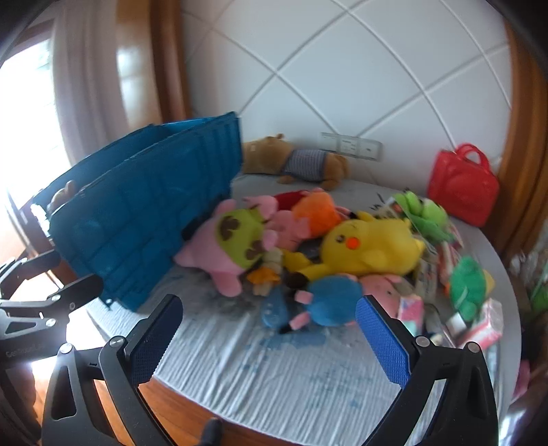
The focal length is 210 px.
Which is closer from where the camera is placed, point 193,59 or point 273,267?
point 273,267

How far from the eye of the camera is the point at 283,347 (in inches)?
13.74

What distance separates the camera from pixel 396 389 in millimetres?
251

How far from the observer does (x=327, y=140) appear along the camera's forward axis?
2.593 ft

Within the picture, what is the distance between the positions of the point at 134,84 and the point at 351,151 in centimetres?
111.6

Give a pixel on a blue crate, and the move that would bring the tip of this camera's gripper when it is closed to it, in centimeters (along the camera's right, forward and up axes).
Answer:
(144,219), offset (-23.0, 20.6, 6.4)

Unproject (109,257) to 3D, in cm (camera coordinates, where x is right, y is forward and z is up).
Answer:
(-26.8, 27.7, -3.9)

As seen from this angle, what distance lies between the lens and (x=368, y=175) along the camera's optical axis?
816 mm

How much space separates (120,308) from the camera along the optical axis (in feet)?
1.34

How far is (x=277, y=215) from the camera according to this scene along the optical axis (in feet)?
1.69

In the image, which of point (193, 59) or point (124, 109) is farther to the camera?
point (124, 109)

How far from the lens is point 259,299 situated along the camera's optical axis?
1.412 ft

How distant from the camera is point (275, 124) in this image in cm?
82.9

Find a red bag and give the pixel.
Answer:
(462, 185)

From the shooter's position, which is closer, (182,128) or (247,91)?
(182,128)

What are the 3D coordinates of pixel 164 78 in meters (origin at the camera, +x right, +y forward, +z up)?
(-0.504, 0.706, 0.744)

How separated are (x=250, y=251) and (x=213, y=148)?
0.28 m

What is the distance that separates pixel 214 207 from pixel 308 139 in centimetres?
53.6

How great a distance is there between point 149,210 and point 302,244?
1.174 ft
